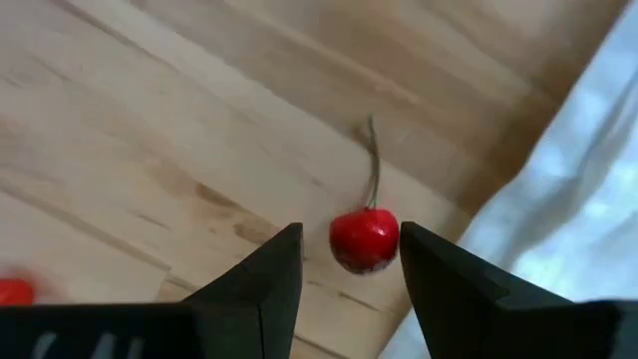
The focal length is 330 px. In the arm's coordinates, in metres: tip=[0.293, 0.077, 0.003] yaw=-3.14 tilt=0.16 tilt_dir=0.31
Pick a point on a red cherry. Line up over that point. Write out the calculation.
Red cherry: at (364, 239)
Where the gripper would land: (356, 235)
Gap right in the image ≈ 0.003 m
Gap up in the image ≈ 0.001 m
Image right, in the arm's axes = (cos(yaw), sin(yaw)) = (cos(-3.14), sin(-3.14)) = (-1.000, -0.002)
Image up, in the arm's axes = (-sin(yaw), cos(yaw)) = (0.002, -1.000)
Move = gap right × image right + gap up × image up = 0.003 × (-1.000, -0.002) + 0.001 × (0.002, -1.000) = (-0.003, -0.001) m
Target = tip + move = (0.293, 0.077) + (-0.003, -0.001) = (0.290, 0.076) m
Distance to move = √((-0.003)² + (-0.001)²) = 0.003 m
Lined up to begin with (within 0.02 m)? 0.003 < 0.02, so yes
